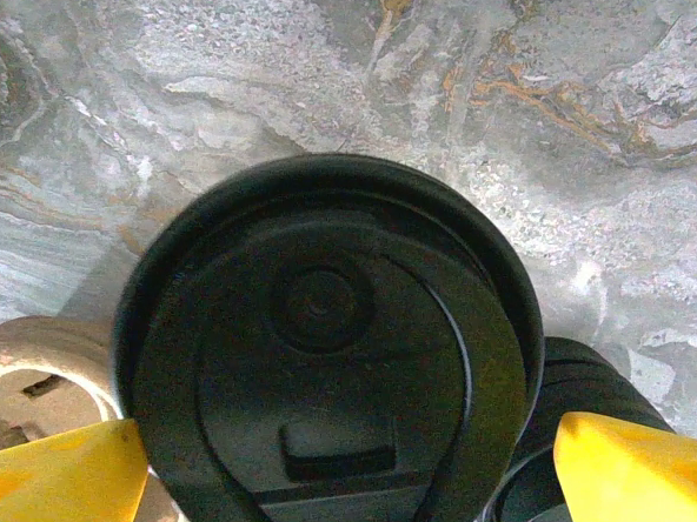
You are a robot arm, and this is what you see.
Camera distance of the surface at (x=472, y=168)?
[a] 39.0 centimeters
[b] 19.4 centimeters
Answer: [b]
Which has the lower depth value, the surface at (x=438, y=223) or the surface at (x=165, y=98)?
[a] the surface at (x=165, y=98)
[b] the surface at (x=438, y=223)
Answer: [b]
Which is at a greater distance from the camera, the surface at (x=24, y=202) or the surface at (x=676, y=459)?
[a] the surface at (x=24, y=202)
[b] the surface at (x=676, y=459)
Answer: [a]
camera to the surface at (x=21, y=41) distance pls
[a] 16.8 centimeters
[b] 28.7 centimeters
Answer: [a]
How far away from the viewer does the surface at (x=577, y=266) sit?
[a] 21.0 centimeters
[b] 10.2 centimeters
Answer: [a]
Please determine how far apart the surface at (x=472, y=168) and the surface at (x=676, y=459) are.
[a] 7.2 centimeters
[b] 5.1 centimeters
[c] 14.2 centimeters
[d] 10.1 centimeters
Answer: [c]
